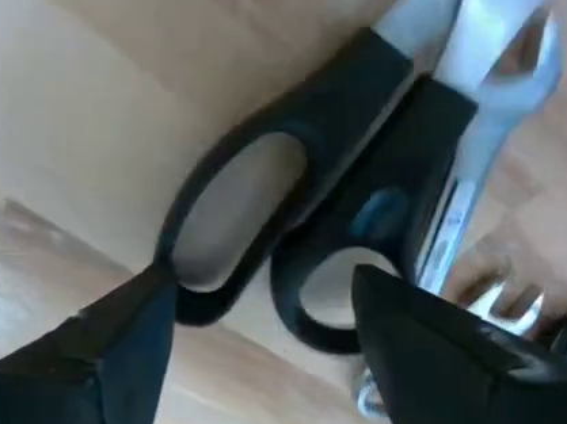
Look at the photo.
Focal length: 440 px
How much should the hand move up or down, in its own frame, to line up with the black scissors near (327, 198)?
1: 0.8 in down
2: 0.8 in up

2

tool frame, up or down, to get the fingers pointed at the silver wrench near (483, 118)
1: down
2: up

2

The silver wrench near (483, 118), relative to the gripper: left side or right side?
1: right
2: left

1

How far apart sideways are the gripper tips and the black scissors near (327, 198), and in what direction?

0.5 in right

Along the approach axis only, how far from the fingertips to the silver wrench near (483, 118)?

0.2 in

